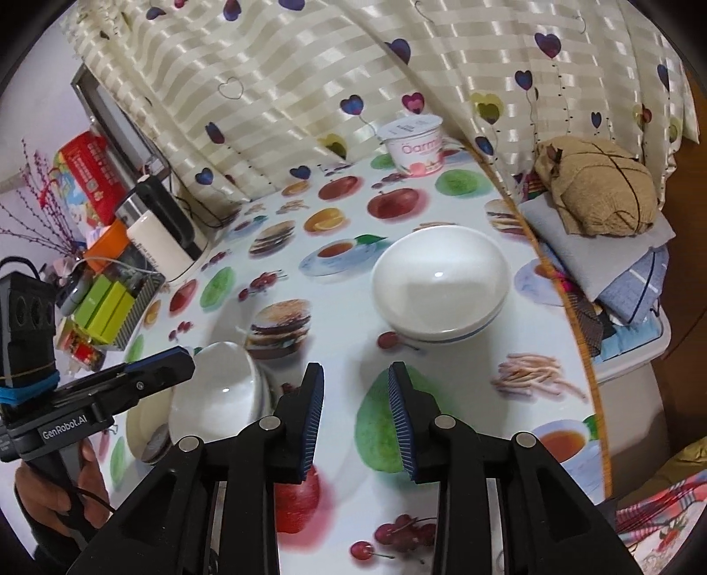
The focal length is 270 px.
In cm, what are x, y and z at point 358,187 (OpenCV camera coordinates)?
(0.9, -20.9, 47.2)

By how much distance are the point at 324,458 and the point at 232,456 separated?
0.543ft

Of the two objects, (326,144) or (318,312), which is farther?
(326,144)

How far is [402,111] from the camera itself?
17.71 inches

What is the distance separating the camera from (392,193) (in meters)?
0.414

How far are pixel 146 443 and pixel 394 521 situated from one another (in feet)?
1.124

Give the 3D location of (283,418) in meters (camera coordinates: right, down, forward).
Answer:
(-0.023, 0.039, 0.082)

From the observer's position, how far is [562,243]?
1.357ft

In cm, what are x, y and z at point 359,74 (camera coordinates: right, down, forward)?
(1.3, -43.6, 39.2)

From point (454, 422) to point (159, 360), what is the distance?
0.522ft

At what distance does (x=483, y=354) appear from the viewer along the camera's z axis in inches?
8.10

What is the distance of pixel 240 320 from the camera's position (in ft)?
1.161

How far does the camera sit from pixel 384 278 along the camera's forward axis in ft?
0.744

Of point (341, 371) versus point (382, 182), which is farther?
point (382, 182)

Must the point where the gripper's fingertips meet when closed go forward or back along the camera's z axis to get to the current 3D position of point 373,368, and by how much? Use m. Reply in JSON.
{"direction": "forward", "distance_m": 0.109}

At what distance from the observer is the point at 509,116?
40.3 centimetres

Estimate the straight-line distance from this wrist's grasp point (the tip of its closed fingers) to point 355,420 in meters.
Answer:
0.106

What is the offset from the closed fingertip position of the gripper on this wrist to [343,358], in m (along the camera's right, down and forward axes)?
(-0.010, 0.019, 0.128)

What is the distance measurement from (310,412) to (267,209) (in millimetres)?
572

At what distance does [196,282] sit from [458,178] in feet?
1.708

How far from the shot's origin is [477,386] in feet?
0.629

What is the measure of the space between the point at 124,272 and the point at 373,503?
785 mm

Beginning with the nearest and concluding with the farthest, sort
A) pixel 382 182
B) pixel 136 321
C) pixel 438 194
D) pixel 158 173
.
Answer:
pixel 438 194 < pixel 382 182 < pixel 136 321 < pixel 158 173

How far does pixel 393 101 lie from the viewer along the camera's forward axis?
435 millimetres

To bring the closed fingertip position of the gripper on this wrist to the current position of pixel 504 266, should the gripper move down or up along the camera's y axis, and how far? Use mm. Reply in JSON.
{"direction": "up", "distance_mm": 62}

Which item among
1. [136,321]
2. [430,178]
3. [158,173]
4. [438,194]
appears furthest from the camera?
[158,173]
